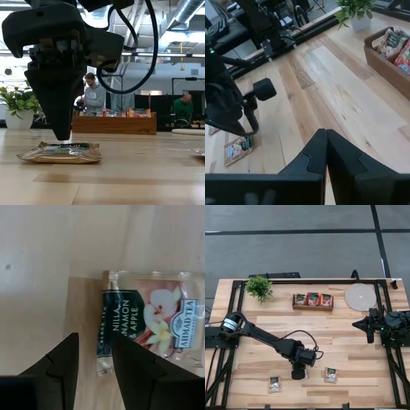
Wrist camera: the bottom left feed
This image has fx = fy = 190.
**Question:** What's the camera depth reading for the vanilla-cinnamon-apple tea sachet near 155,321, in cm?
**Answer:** 11.8 centimeters.

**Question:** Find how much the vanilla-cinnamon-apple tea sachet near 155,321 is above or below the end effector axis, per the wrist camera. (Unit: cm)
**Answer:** Up by 0.8 centimeters.

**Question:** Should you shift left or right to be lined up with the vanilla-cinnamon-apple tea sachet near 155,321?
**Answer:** Right.

